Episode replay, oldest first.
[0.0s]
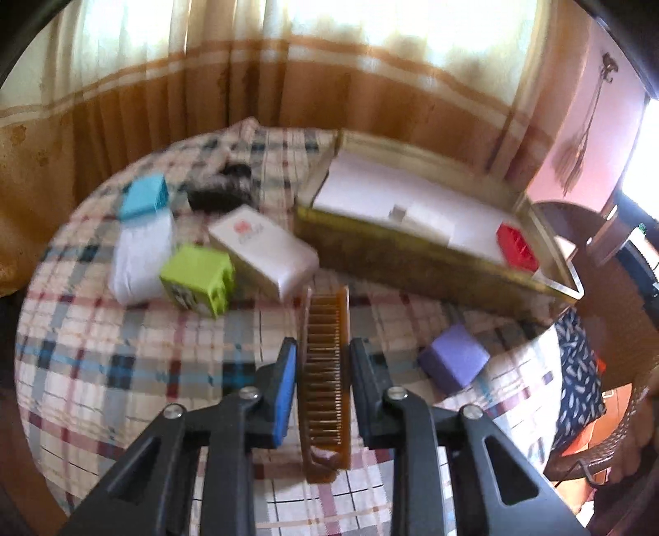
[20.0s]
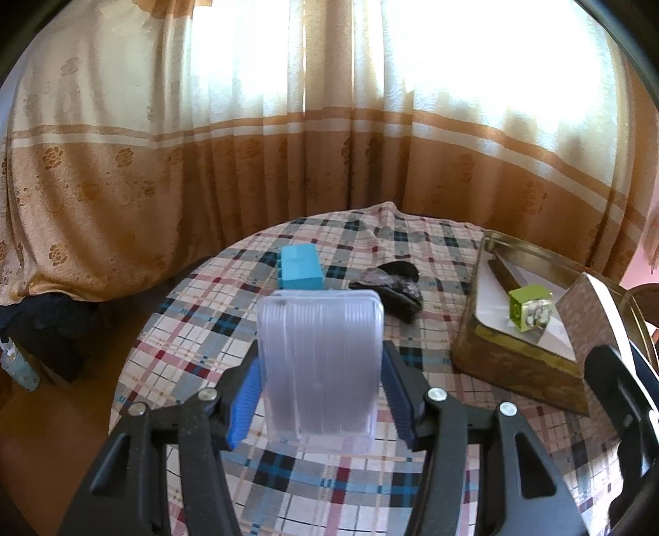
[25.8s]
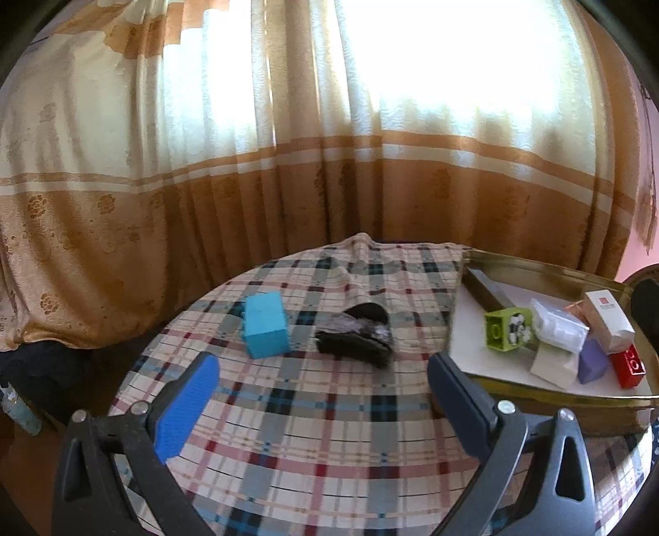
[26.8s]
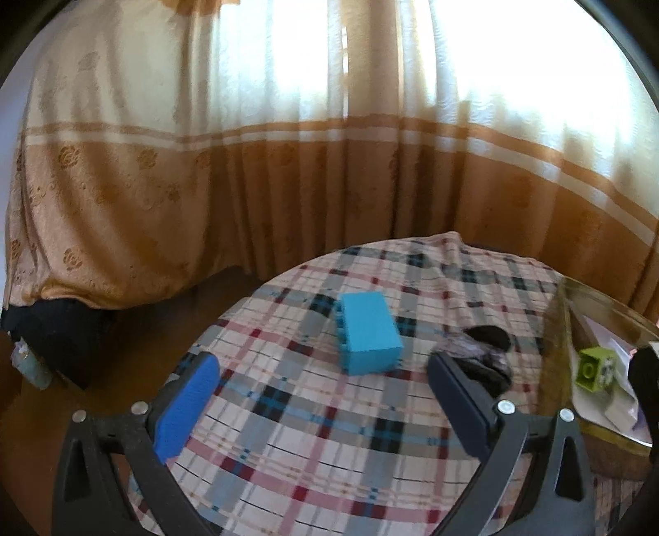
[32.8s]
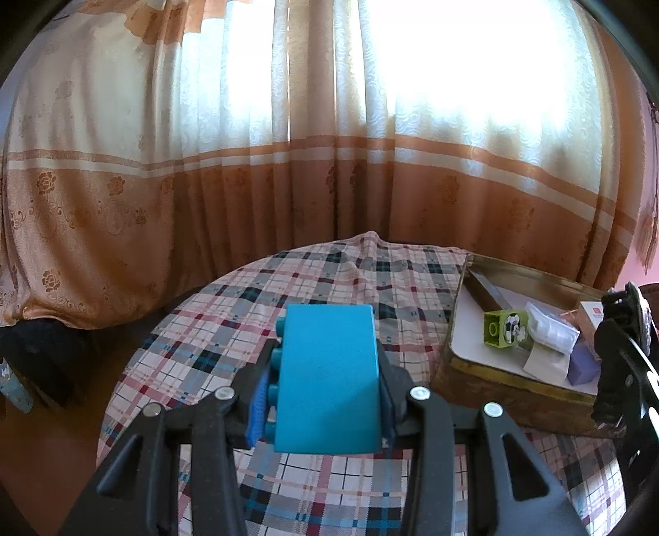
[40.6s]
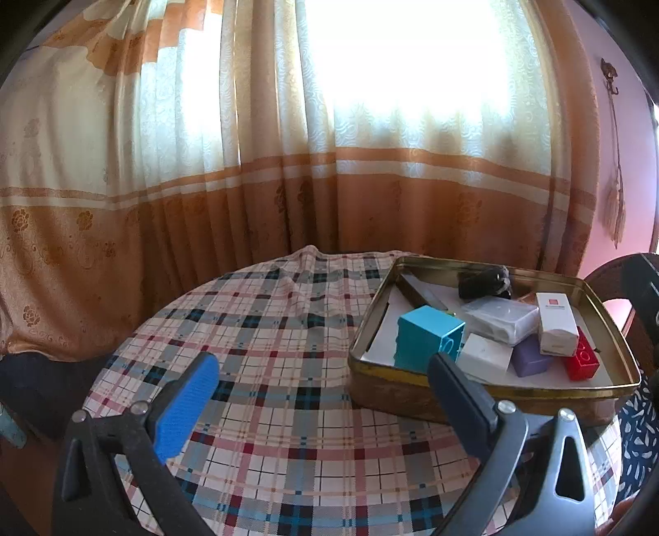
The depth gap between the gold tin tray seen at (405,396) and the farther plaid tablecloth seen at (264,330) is 0.13 metres.
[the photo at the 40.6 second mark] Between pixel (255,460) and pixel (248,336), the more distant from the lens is pixel (248,336).
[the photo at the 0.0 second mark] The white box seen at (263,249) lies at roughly 0.17 metres from the camera.
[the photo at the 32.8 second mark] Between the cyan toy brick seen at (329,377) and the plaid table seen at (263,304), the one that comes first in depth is the cyan toy brick.
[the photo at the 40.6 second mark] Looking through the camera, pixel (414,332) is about 0.17 metres away.
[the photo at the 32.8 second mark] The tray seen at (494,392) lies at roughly 0.14 metres from the camera.
